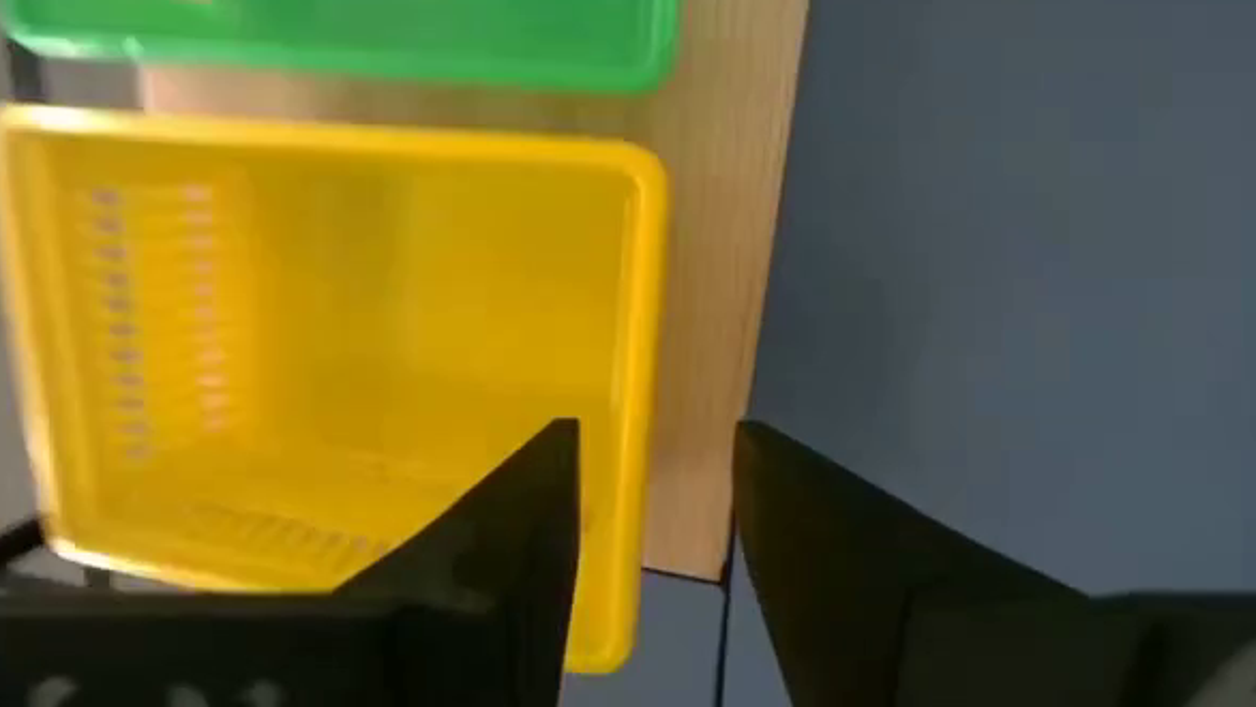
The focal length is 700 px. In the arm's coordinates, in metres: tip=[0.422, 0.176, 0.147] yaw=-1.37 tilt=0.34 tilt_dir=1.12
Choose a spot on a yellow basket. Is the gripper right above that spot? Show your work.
Yellow basket: pixel (314, 343)
Spot straight below the gripper: (721, 346)
Error right in the picture ~ -0.128 m
Error up in the picture ~ -0.003 m
Picture right, in the arm's axes = (cos(yaw), sin(yaw)) = (cos(-1.37), sin(-1.37)) = (0.199, -0.980)
Picture up, in the arm's axes = (-sin(yaw), cos(yaw)) = (0.980, 0.199)
Move = error right * picture right + error up * picture up = -0.128 * (0.199, -0.980) + (-0.003) * (0.980, 0.199) = (-0.028, 0.125) m
Goal = tip + move = (0.422, 0.176) + (-0.028, 0.125) = (0.394, 0.301) m
Length of the move = sqrt((-0.028)**2 + 0.125**2) = 0.128 m
Lined up (within 0.02 m)? 0.128 >= 0.02, so no
